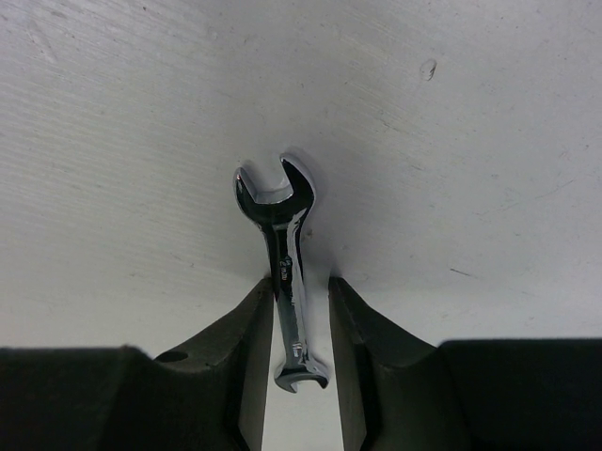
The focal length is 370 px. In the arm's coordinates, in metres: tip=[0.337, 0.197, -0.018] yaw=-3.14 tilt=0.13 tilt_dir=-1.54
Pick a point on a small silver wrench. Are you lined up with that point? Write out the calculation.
Small silver wrench: pixel (285, 272)
Going straight down, the gripper lands at: (300, 286)
Error right in the picture ≈ -0.005 m
Error up in the picture ≈ 0.015 m
Picture right, in the arm's axes = (cos(yaw), sin(yaw)) = (cos(-3.14), sin(-3.14)) = (-1.000, -0.002)
Picture up, in the arm's axes = (-sin(yaw), cos(yaw)) = (0.002, -1.000)
Move = error right × picture right + error up × picture up = -0.005 × (-1.000, -0.002) + 0.015 × (0.002, -1.000) = (0.005, -0.015) m
Target = tip + move = (0.337, 0.197) + (0.005, -0.015) = (0.342, 0.182) m
Length of the move = √(0.005² + (-0.015)²) = 0.016 m
Lined up (within 0.02 m)? 0.016 < 0.02, so yes
